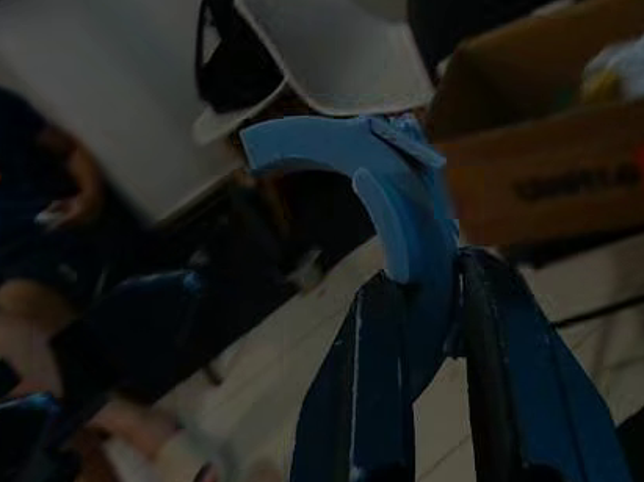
Along the camera's viewing axis, the scrap at column 370, row 171 is 10.5cm out.
Looking through the camera, the spot at pixel column 369, row 334 is about 8.4cm away.
Seen from the camera, the spot at pixel column 588, row 233 lies at a depth of 72.1cm.
Depth comparison of the spot at pixel column 578, row 44 and the spot at pixel column 340, row 151: the farther is the spot at pixel column 578, row 44.
Along the camera's viewing axis, the spot at pixel column 502, row 457 is 7.0cm out.
